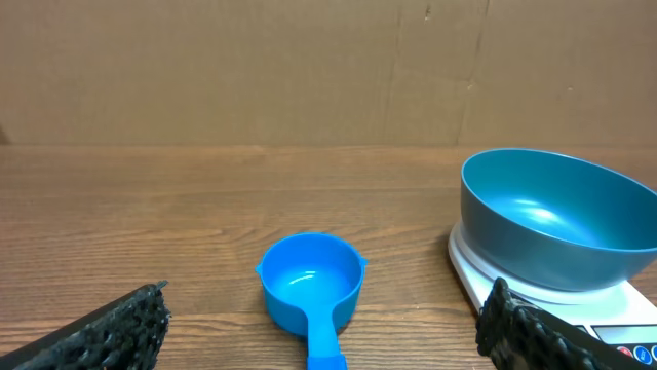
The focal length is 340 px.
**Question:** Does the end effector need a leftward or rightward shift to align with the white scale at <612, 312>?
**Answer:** Right.

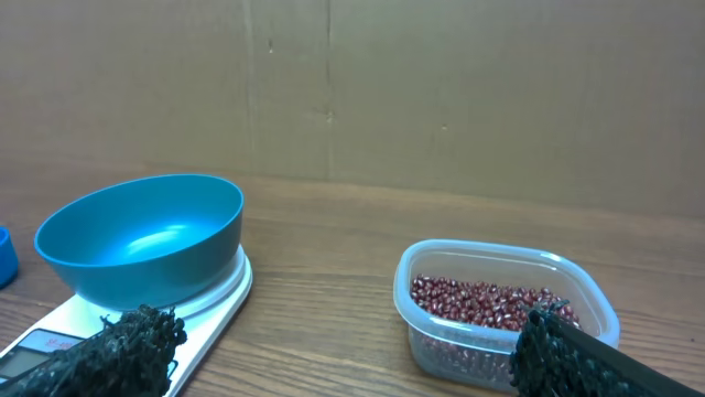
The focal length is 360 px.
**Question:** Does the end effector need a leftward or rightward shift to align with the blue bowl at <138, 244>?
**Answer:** Left.

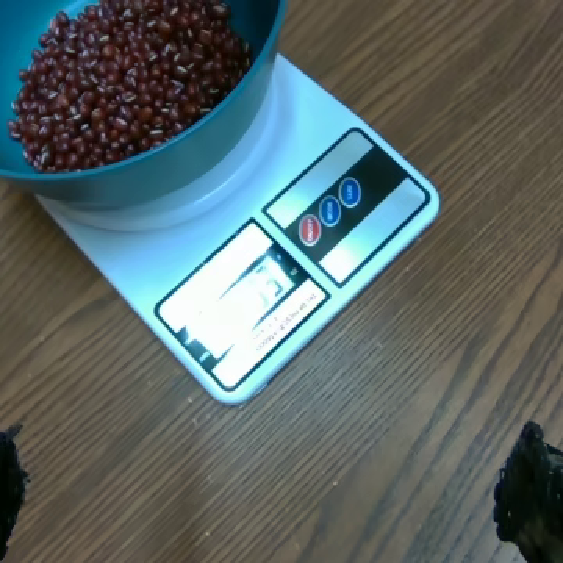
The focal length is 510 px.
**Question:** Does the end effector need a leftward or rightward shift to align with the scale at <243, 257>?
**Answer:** Left.

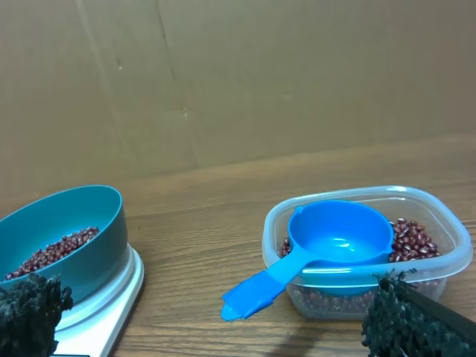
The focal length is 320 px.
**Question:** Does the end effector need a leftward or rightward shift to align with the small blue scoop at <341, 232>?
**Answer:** Right.

